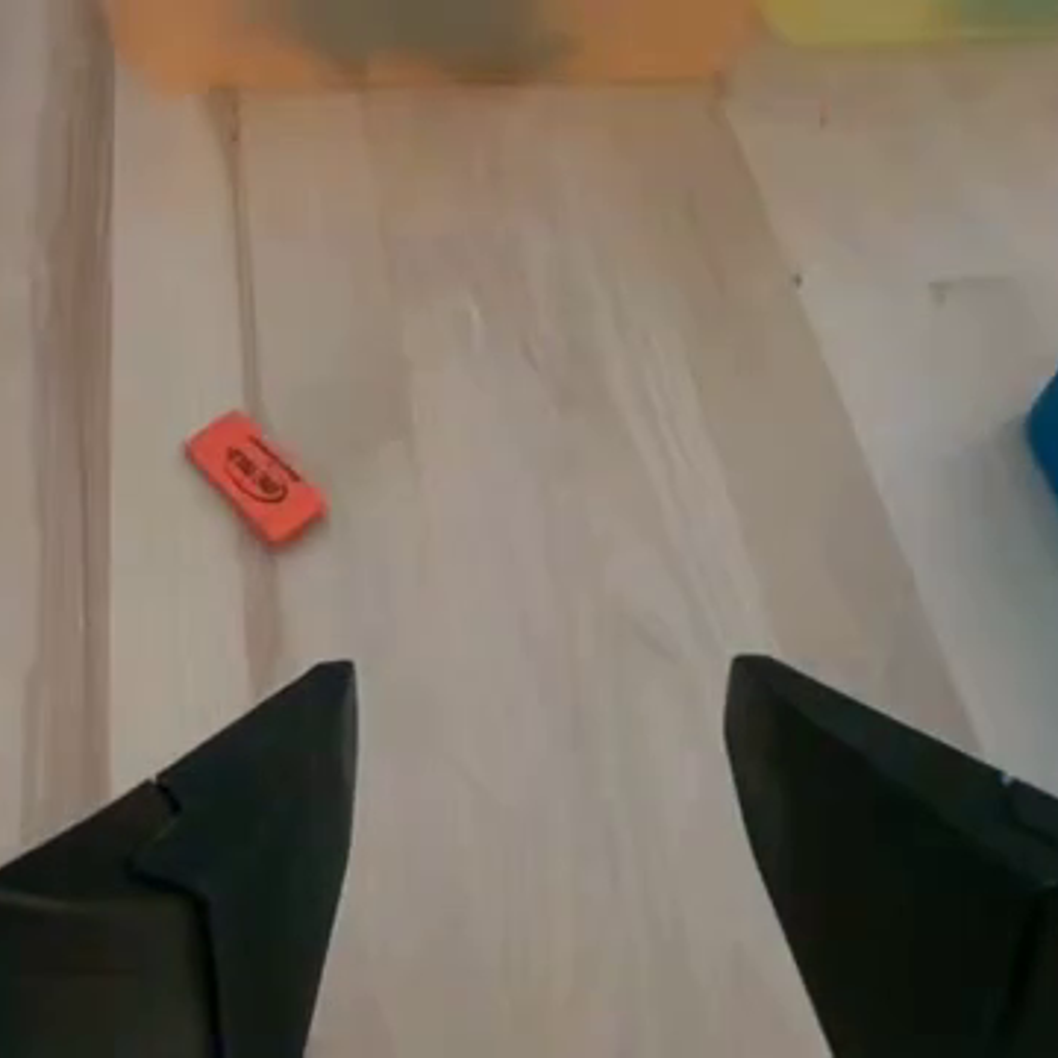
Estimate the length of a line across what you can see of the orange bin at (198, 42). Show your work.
Actual size ≈ 23.7 cm
Opposite edges: (119, 45), (736, 45)
Size in pixels = 736 - 119 = 617 px
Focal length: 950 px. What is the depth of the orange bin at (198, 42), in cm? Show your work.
Distance = focal length · actual size / size in pixels = 950 · 23.7 / 617 = 36.5 cm
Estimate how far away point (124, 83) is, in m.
0.363
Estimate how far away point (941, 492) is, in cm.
29.6
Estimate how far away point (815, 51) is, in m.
0.389
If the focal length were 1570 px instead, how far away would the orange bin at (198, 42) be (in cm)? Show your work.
Distance = focal length · actual size / size in pixels = 1570 · 23.7 / 617 = 60.3 cm
